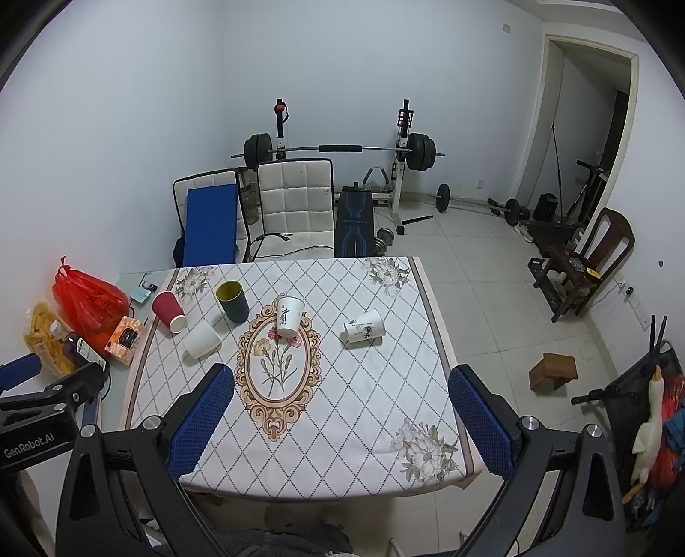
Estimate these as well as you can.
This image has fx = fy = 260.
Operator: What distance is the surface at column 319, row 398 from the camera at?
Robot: 22.4 inches
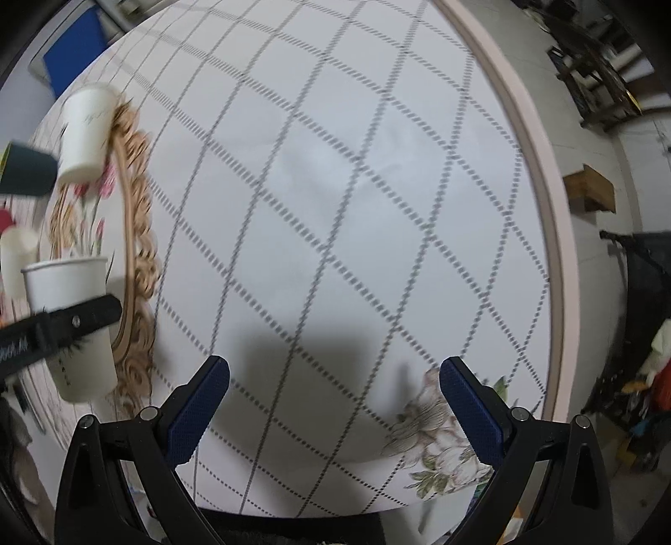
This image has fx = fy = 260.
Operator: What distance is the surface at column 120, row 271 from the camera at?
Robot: 7.4 inches
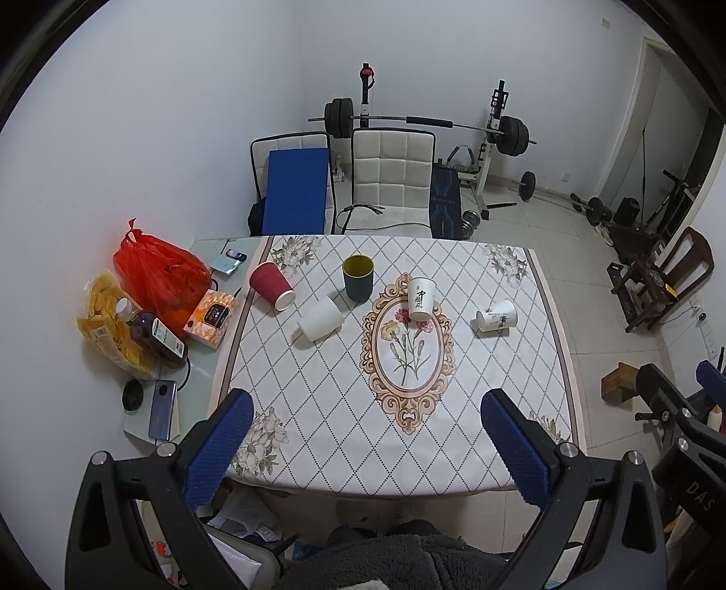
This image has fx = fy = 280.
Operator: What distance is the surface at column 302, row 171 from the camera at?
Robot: 53.0 inches
